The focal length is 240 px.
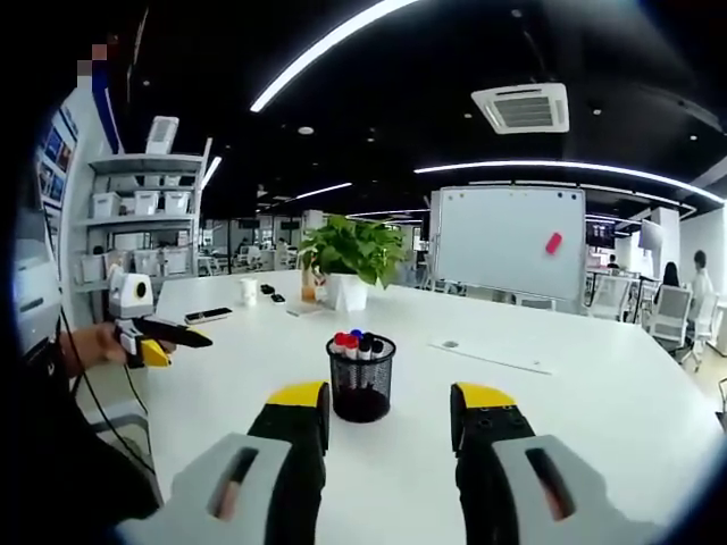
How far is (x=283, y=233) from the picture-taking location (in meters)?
5.369

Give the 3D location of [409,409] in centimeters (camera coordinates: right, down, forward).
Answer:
(4.2, 18.9, 30.9)

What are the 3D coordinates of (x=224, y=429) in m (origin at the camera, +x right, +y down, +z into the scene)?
(-0.198, 0.192, 0.210)

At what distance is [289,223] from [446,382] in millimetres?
5691

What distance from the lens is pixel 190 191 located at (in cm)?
176.6

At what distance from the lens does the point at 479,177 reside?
166.61 inches

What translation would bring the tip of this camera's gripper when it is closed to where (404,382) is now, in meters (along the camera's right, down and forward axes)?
(0.031, 0.123, 0.258)

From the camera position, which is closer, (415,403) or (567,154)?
(415,403)

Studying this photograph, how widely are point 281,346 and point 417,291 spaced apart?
88.5 centimetres

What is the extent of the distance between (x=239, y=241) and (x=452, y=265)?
216.31 inches

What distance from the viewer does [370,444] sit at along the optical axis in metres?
0.235

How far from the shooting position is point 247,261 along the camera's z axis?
533.4 cm

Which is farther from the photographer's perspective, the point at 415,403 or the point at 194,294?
the point at 194,294

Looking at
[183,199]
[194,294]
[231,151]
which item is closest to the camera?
[194,294]

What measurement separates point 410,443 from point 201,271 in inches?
212.74

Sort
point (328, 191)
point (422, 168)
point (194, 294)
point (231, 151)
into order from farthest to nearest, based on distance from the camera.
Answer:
point (328, 191) > point (422, 168) > point (231, 151) > point (194, 294)

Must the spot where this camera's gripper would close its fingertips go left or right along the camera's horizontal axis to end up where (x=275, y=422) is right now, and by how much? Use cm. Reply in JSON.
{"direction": "left", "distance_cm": 4.6}

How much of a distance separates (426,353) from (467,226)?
1.039 m

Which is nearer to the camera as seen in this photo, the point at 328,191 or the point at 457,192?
the point at 457,192

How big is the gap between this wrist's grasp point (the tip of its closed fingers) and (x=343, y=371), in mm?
162

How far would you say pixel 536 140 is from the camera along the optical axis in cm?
236.0

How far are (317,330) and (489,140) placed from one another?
3432 millimetres

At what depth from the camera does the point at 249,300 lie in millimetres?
780

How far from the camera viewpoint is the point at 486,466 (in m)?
0.055

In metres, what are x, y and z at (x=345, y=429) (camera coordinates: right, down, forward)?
(-0.044, 0.192, 0.258)

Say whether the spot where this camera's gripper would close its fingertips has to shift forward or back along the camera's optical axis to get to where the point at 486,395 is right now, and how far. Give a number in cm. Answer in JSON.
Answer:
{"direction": "back", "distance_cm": 3.2}

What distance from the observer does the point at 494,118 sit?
1.958 metres
